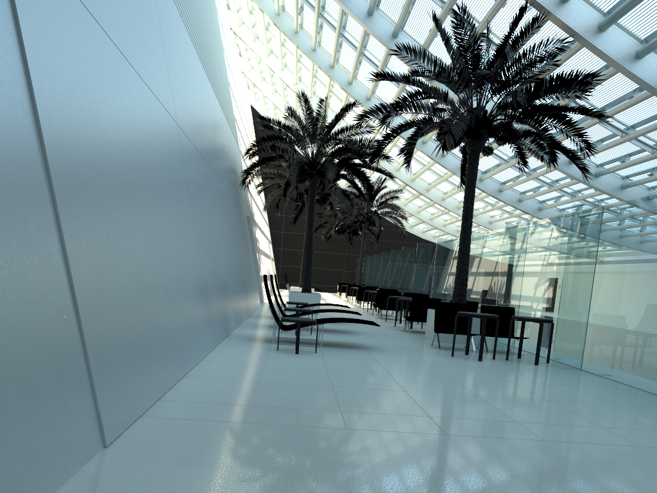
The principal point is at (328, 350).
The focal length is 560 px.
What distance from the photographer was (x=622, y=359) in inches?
319

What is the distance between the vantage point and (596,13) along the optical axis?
11.2m

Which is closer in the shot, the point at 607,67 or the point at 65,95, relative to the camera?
the point at 65,95

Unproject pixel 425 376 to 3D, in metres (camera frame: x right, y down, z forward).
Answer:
(1.27, 0.34, 7.36)

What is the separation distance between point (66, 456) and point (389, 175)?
15850mm

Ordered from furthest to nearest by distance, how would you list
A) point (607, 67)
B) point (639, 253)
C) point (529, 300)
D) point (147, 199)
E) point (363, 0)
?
point (363, 0) → point (607, 67) → point (529, 300) → point (639, 253) → point (147, 199)

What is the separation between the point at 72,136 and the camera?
3814 mm

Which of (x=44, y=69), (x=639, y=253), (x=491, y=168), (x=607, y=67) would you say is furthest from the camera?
(x=491, y=168)

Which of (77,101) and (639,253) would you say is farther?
(639,253)

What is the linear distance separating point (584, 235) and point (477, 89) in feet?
13.6

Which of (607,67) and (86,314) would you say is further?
(607,67)

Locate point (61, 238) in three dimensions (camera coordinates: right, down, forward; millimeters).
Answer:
(-1625, -683, 3409)

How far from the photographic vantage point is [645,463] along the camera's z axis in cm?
418

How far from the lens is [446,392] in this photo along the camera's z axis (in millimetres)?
6366

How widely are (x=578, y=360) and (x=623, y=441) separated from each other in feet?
15.5

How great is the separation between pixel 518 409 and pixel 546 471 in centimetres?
202

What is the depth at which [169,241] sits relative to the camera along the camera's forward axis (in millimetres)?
6358

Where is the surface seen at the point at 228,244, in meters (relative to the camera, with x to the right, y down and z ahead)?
(-2.21, -2.34, 12.32)

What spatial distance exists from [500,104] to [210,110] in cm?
653

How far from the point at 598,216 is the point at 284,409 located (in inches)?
262

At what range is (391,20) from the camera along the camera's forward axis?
16.8m

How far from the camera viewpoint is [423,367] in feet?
26.7

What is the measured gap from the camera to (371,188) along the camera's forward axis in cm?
1865
